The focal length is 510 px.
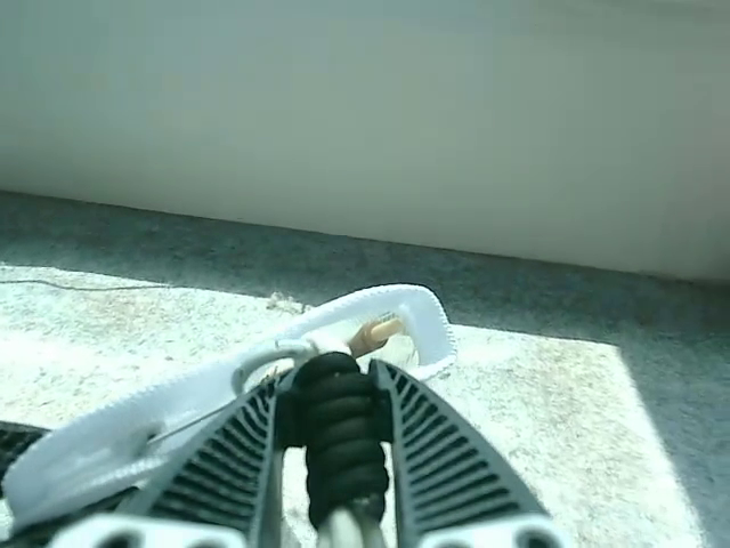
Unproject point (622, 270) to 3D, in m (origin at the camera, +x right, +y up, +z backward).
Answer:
(0.244, 0.005, -0.518)

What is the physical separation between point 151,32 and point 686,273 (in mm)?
539

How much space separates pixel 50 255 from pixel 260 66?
0.888 ft

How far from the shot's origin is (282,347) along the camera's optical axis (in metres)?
0.147

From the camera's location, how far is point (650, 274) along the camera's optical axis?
0.509 metres

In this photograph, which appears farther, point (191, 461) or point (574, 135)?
point (574, 135)

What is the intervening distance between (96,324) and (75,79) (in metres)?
0.222

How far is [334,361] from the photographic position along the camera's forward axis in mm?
125

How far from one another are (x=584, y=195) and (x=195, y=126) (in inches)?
14.29

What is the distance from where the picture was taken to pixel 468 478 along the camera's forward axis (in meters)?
0.086

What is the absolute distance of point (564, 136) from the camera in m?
0.447

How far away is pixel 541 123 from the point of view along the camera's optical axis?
0.442m

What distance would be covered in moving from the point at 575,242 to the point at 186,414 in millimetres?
448

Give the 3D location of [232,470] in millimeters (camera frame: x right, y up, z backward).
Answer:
(-25, -33, -88)

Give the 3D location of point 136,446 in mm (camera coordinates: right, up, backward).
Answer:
(-61, -44, -131)

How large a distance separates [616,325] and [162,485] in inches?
16.83

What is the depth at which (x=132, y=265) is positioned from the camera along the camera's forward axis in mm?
482

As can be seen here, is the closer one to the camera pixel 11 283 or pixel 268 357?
pixel 268 357

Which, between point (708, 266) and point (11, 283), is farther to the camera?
point (708, 266)

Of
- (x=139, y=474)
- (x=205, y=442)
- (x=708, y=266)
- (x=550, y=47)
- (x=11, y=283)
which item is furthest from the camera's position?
(x=708, y=266)

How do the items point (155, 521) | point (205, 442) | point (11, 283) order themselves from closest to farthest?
point (155, 521)
point (205, 442)
point (11, 283)

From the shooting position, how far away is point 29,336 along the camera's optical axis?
0.397m

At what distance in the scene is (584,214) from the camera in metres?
0.488
